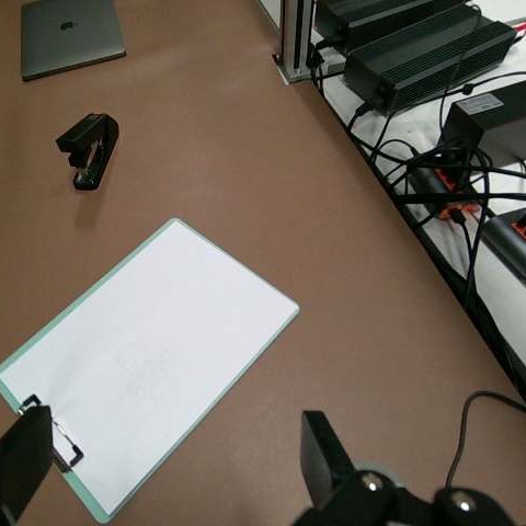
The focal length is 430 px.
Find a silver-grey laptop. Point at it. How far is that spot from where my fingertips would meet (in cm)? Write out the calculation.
Where the fingertips would meet: pixel (180, 419), depth ≈ 16.4 cm
Silver-grey laptop: pixel (66, 33), depth ≈ 89.3 cm
Forward = object depth - fingertip depth = 89.3 - 16.4 = 72.9 cm
Right of the fingertips ≈ -29.2 cm
Down from the fingertips ≈ -55.2 cm
Straight-line distance = √(forward² + right² + down²) = √(72.9² + (-29.2)² + (-55.2)²) = 96.0 cm
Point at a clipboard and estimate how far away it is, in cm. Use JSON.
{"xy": [129, 367], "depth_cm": 48.3}
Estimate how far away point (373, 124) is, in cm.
67.0
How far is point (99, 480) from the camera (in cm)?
42.0
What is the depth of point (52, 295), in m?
0.55
